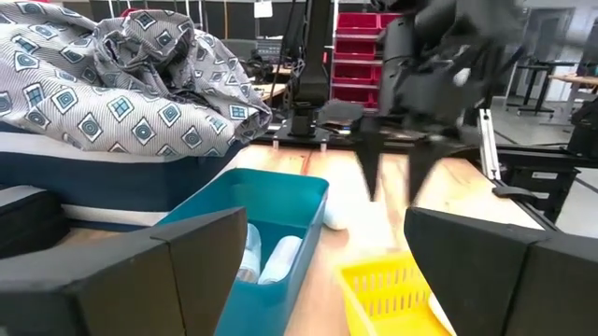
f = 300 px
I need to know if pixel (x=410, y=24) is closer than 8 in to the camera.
No

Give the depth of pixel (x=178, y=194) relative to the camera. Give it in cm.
Approx. 35.0 cm

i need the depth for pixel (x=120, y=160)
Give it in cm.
Approx. 30.3 cm

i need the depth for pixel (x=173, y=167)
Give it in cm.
Approx. 32.2 cm

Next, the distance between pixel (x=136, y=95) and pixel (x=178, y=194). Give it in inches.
Approx. 5.0 in

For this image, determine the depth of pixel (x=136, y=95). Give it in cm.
Approx. 26.5 cm

